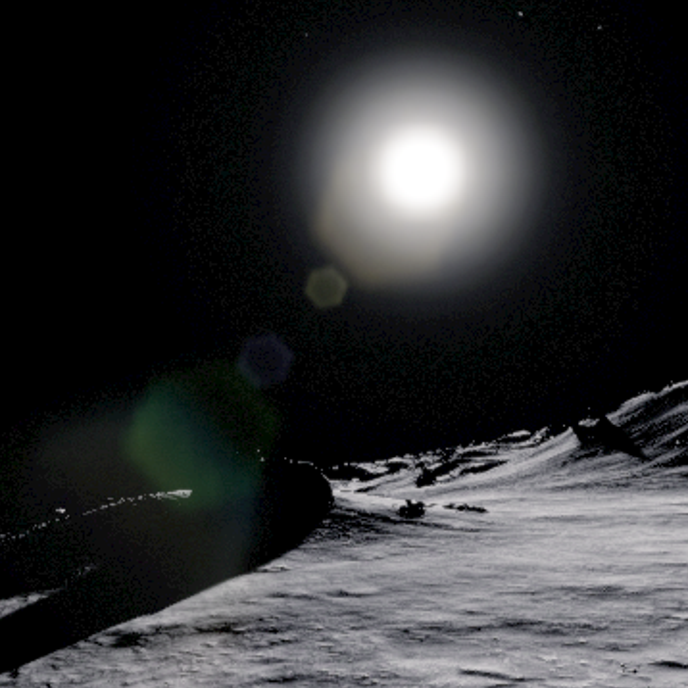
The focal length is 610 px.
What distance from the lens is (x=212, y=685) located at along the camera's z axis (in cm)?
928

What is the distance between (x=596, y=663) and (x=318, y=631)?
5.02m

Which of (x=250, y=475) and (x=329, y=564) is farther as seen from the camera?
(x=250, y=475)

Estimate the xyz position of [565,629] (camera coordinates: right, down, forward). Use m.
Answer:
(3.54, 4.66, 10.46)

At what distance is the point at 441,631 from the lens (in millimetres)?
10946

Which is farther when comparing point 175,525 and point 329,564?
point 175,525

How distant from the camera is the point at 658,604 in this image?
38.1 feet

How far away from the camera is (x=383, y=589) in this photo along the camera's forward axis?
15.0m

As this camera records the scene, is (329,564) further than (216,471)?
No

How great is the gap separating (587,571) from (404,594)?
449cm

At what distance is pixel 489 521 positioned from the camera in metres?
27.6

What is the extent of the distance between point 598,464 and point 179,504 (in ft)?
144

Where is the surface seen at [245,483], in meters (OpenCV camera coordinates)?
(-4.48, 6.25, 27.11)

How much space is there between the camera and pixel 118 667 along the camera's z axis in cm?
1095

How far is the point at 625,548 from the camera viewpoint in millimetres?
18463

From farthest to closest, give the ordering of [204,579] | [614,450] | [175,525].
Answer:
[614,450], [175,525], [204,579]

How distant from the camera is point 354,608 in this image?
526 inches

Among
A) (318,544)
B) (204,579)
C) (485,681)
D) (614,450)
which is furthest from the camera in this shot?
(614,450)

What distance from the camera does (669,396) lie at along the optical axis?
7524 cm

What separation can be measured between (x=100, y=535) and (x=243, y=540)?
7026 mm

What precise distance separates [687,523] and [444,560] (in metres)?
12.1

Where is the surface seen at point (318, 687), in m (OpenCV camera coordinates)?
(-0.40, 4.76, 8.66)

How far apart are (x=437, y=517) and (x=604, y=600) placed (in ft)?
52.6
